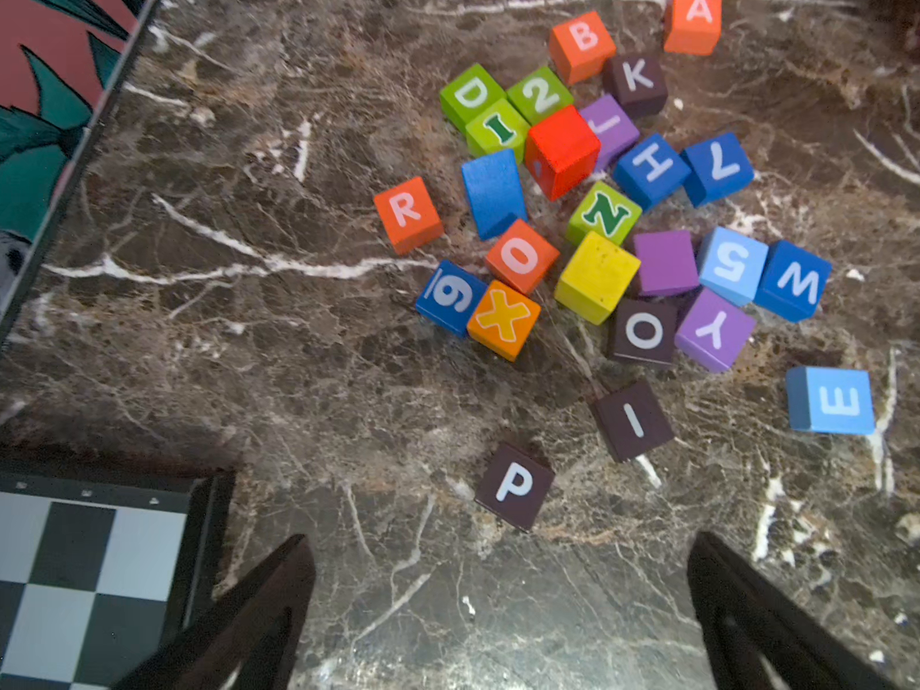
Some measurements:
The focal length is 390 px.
- is the block on the gripper's right side
(A) No (B) Yes
- (B) Yes
- What is the remaining forward travel for the fingers to reach the block?
(A) 38.9 centimeters (B) 13.0 centimeters (C) 7.5 centimeters (D) 22.5 centimeters
- (D) 22.5 centimeters
